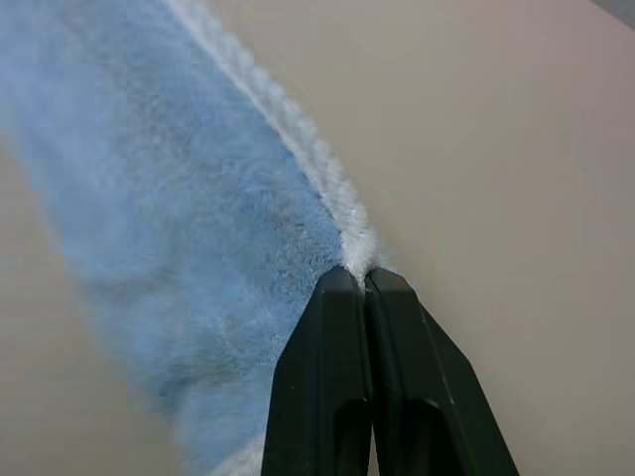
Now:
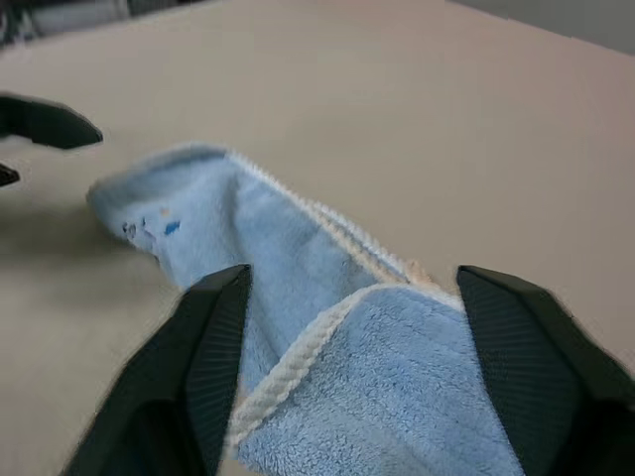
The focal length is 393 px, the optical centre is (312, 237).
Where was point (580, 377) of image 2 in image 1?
on the gripper
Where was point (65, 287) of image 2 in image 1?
out of view
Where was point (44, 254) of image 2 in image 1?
out of view
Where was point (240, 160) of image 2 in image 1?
out of view
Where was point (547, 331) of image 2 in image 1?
on the gripper
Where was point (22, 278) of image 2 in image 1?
out of view
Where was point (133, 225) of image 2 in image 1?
out of view
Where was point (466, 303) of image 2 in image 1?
on the gripper
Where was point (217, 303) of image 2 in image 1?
on the gripper
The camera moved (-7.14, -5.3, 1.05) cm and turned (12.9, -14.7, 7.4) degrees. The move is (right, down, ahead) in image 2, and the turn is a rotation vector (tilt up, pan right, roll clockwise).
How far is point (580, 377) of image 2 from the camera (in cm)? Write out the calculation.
Match in image 1: it moves with the camera, so can't triangulate
Depth by eye ≈ 6.1 cm
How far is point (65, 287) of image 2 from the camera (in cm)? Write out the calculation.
Match in image 1: out of view, so can't triangulate
Depth by eye ≈ 23.2 cm
